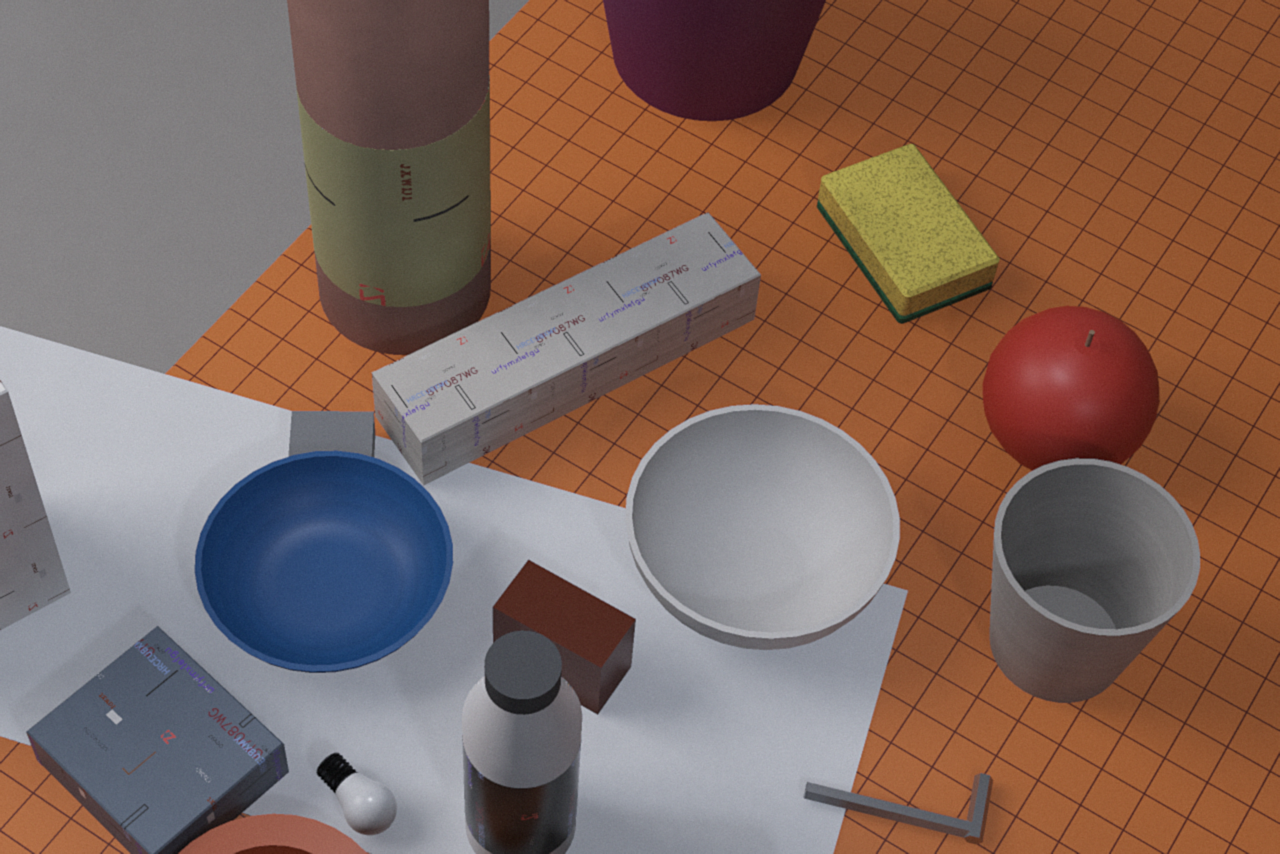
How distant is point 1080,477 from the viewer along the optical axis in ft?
3.354

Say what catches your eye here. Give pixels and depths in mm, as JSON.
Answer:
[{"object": "cup", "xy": [1085, 574], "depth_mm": 1067}, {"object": "block", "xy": [572, 628], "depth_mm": 1005}]

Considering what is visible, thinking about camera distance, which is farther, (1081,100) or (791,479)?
(1081,100)

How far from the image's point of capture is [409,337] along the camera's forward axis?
112.8cm

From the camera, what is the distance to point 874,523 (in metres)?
1.062

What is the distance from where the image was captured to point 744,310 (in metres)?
1.149

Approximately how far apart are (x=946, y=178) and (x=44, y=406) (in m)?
0.486

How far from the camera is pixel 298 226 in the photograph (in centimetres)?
205.9

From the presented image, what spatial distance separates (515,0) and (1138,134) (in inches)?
42.98

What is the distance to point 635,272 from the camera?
112.7 cm

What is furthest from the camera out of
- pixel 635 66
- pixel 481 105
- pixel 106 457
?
pixel 635 66

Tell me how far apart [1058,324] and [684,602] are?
0.221 meters

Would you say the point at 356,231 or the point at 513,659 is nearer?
the point at 513,659

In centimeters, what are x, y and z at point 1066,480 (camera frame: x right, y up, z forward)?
(19.2, -2.4, 102.3)

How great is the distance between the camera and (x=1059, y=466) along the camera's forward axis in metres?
1.015

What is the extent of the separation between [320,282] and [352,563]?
6.07 inches

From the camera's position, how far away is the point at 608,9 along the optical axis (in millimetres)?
1206

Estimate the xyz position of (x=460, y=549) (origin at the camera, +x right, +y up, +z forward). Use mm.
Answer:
(-85, -58, 1077)
